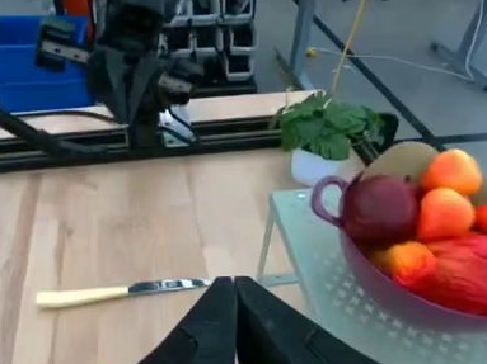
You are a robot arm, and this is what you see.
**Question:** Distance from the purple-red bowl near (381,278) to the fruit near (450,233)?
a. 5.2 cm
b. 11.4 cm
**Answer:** a

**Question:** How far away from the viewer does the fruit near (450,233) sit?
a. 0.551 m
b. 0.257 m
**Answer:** b

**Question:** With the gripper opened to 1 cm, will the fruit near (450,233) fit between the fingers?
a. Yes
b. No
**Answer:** b

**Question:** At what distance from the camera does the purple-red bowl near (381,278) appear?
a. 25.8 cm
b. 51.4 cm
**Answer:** a

